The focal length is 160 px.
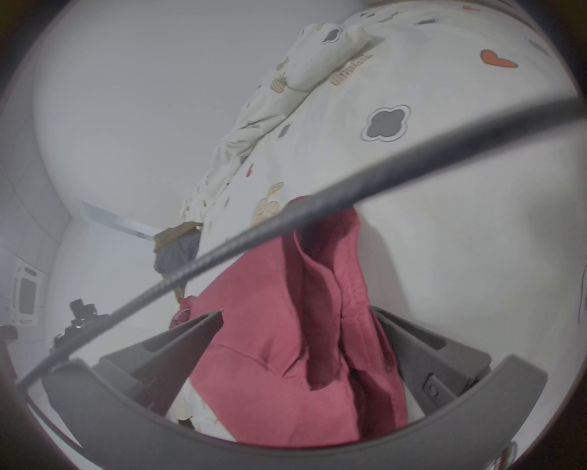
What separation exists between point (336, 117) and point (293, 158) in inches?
3.06

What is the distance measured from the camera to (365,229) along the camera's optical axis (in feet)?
0.32

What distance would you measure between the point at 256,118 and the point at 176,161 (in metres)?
1.13

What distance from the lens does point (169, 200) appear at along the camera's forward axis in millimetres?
1430

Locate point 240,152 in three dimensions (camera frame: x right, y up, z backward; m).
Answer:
(-0.167, 0.262, -0.452)

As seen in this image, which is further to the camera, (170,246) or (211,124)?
(211,124)

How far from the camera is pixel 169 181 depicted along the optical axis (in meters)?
1.19

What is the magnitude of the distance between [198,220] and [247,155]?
0.79 m

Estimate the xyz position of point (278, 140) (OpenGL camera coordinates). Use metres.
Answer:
(-0.030, 0.186, -0.285)

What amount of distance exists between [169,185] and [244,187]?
142.2cm

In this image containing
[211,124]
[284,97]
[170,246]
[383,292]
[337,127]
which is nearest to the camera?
[383,292]

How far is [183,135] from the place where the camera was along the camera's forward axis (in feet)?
2.75

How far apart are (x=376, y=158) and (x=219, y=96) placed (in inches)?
40.53

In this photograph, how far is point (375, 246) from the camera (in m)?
0.09

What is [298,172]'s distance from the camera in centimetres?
18.2

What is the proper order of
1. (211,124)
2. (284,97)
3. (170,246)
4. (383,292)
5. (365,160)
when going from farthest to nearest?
(211,124), (170,246), (284,97), (365,160), (383,292)

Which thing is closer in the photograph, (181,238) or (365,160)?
(365,160)

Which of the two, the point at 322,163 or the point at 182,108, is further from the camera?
the point at 182,108

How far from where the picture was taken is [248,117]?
0.36 metres

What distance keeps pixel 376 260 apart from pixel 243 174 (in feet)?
1.36

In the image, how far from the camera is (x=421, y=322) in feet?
0.19

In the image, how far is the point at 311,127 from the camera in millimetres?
197

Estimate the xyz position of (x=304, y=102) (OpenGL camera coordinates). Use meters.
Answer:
(0.023, 0.257, -0.252)
